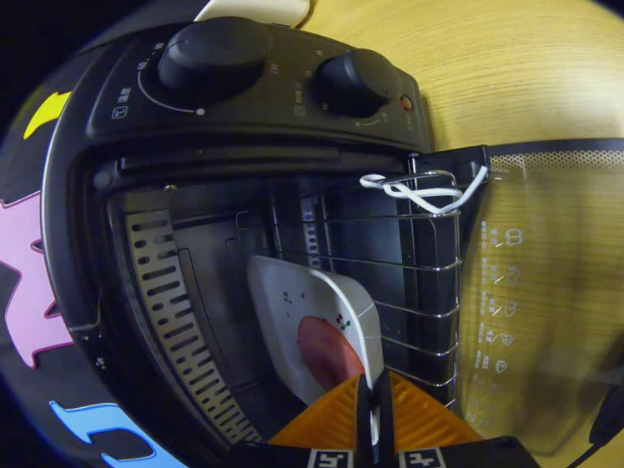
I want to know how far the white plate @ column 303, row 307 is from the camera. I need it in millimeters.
~168mm
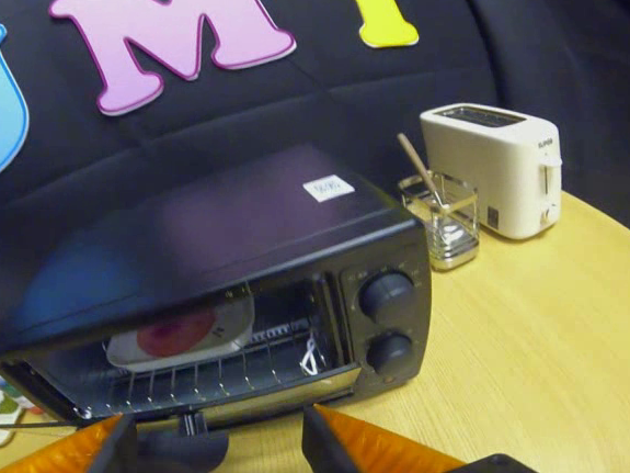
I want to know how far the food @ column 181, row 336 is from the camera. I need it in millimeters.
~269mm
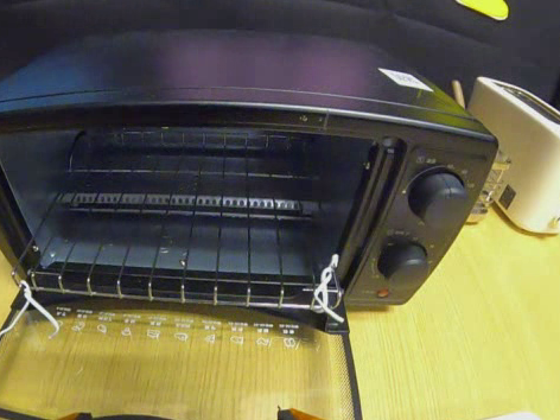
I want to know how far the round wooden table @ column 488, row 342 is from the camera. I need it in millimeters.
~320mm
